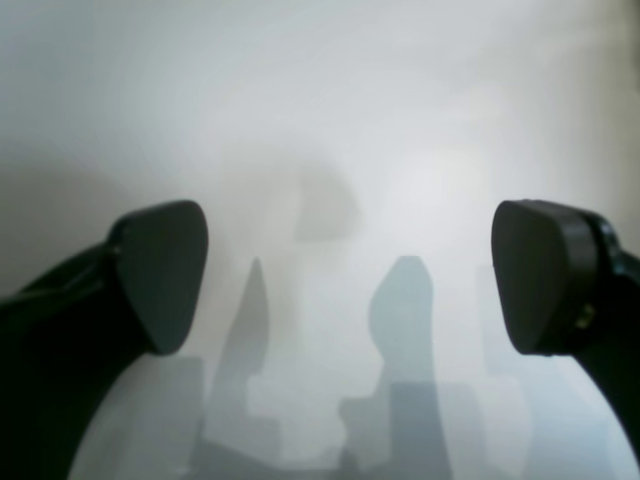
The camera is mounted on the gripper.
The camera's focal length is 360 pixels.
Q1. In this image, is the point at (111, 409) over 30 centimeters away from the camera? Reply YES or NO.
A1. NO

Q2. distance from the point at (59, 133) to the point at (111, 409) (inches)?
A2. My estimate is 4.8 inches.

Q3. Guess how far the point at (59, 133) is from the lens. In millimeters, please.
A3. Roughly 171 millimeters.

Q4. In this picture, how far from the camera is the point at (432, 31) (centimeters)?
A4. About 16.7 centimeters from the camera.

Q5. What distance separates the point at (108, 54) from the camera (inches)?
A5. That's 6.9 inches.

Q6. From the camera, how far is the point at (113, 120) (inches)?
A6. 6.7 inches from the camera.

